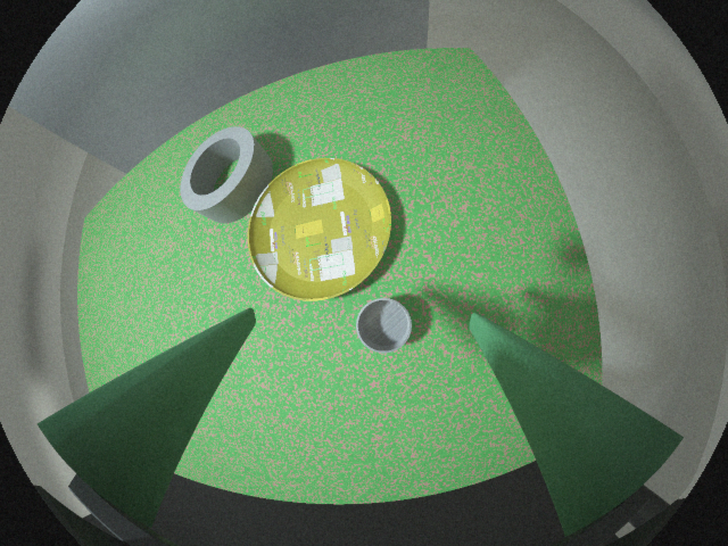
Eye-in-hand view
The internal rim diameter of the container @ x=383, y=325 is 4.2 cm.
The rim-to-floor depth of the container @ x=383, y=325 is 2.6 cm.
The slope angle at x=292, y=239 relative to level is 0°.
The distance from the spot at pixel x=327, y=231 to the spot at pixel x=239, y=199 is 10.4 cm.
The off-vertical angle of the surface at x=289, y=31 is 0°.
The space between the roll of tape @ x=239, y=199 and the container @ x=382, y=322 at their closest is 17.2 cm.
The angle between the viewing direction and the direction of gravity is 10°.
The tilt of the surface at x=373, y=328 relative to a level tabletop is 0°.
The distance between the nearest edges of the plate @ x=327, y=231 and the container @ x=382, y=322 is 1.9 cm.
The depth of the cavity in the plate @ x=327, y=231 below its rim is 1.5 cm.
